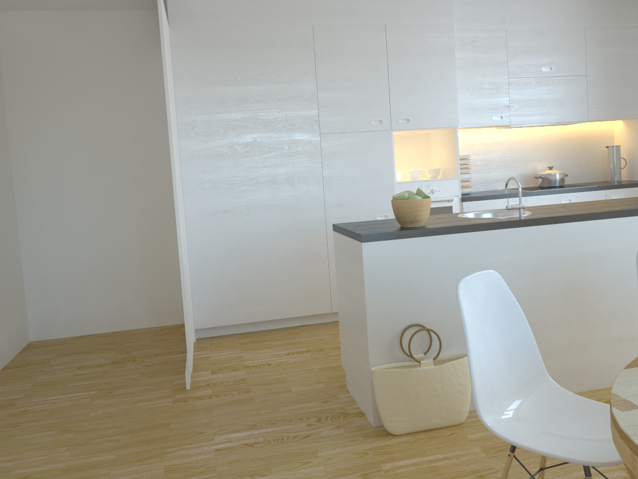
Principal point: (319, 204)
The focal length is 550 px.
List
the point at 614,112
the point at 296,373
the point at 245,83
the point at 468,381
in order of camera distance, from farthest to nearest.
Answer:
the point at 614,112 → the point at 245,83 → the point at 296,373 → the point at 468,381

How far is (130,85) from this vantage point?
466cm

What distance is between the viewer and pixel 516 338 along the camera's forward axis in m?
1.88

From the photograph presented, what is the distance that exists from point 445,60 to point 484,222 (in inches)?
88.2

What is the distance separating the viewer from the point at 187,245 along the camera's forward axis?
4.23 meters

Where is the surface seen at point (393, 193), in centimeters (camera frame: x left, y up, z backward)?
(-62, 10, -456)

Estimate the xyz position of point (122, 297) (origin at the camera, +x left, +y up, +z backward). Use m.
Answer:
(1.69, -0.80, -4.74)

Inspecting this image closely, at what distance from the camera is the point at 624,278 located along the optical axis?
2.96 m

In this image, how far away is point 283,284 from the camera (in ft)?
14.5

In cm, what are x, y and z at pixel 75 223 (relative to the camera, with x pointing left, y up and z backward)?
(204, -16, -463)

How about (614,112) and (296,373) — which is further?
(614,112)

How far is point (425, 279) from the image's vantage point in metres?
2.72

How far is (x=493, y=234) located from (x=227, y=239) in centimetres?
220

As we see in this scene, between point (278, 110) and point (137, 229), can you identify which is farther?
point (137, 229)

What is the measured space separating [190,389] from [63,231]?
6.79ft

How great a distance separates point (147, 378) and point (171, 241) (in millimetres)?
1484

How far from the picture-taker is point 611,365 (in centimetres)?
297

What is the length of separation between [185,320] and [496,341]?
80.8 inches

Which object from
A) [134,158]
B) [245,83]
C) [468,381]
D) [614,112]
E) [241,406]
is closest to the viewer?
[468,381]

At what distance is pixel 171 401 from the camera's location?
3171 millimetres

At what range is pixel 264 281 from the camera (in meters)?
4.37

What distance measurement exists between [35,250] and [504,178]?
431 centimetres

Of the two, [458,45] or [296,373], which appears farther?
[458,45]
